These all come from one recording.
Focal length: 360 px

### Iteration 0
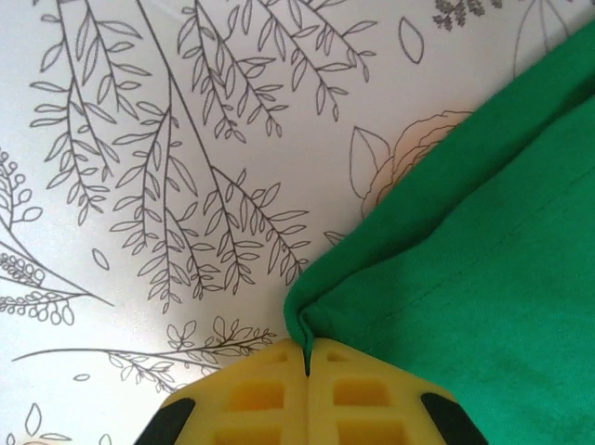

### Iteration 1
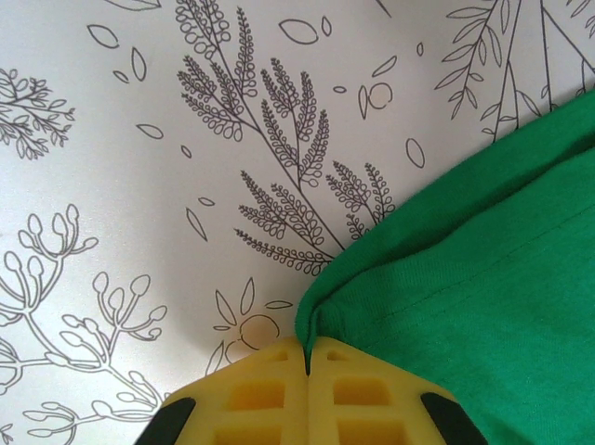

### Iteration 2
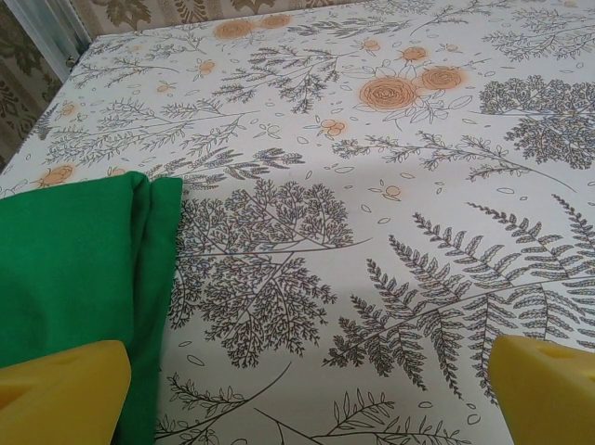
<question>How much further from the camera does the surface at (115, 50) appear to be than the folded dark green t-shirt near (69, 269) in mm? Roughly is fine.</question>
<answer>194 millimeters</answer>
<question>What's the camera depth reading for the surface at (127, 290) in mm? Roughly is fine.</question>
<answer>152 millimeters</answer>
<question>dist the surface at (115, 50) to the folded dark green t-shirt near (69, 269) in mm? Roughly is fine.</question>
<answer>283 millimeters</answer>
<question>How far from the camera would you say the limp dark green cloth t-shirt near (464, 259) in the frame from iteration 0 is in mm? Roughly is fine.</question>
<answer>89 millimeters</answer>
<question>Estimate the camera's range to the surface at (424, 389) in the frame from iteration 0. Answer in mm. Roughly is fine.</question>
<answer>65 millimeters</answer>
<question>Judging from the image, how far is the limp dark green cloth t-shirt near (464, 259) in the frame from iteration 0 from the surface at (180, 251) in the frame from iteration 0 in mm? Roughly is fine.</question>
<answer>69 millimeters</answer>
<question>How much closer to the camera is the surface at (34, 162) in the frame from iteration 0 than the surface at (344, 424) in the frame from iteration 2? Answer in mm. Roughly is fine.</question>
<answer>58 millimeters</answer>
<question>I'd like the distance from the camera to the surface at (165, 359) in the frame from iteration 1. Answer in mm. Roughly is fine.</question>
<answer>95 millimeters</answer>
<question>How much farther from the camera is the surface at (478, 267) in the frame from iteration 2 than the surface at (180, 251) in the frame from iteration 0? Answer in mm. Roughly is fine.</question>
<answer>82 millimeters</answer>
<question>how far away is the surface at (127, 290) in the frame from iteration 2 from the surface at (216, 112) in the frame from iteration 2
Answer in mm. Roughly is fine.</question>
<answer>159 millimeters</answer>
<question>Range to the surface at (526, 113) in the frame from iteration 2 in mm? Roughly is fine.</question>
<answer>226 millimeters</answer>
